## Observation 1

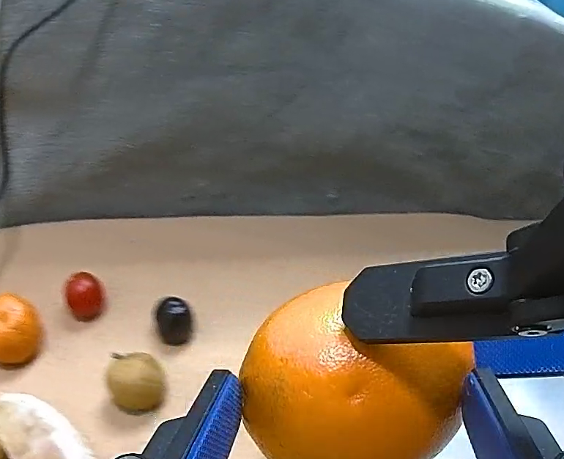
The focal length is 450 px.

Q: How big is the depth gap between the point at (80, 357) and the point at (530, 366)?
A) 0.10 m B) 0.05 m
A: A
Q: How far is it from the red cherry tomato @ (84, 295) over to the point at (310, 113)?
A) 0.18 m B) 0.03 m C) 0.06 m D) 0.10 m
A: A
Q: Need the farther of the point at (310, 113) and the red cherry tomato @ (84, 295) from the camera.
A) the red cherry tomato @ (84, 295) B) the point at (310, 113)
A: B
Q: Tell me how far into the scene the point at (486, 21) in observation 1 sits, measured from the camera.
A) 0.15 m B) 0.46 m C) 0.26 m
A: C
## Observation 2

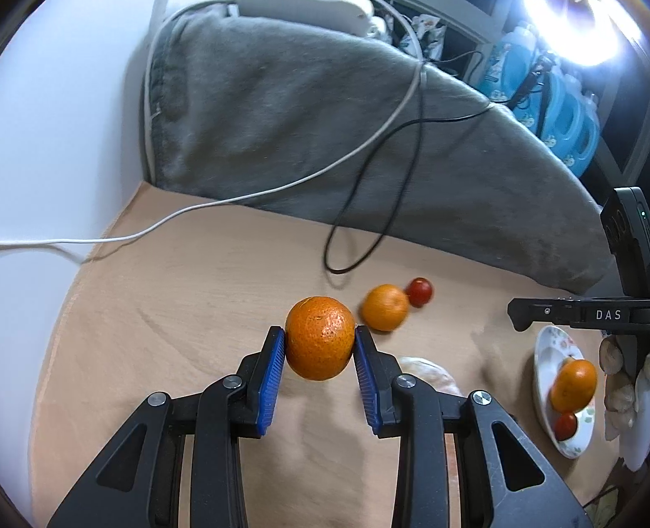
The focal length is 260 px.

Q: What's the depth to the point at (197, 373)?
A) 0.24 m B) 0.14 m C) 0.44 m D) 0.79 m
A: B
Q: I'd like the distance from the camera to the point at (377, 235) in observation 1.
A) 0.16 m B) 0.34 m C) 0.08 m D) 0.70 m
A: B
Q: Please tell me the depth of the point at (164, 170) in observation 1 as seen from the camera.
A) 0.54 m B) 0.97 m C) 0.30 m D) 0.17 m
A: C
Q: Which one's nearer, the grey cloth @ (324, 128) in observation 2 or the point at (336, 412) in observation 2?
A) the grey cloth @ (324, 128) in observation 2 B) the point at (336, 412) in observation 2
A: B
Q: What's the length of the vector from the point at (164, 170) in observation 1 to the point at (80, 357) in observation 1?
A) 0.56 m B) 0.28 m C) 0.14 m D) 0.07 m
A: C
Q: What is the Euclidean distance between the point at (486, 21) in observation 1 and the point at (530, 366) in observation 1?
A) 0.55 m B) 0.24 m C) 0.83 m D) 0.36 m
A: B
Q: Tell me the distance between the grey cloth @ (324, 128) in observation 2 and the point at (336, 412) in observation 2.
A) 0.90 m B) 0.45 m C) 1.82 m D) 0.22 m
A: D
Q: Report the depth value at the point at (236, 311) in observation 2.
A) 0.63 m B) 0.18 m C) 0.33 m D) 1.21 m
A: B
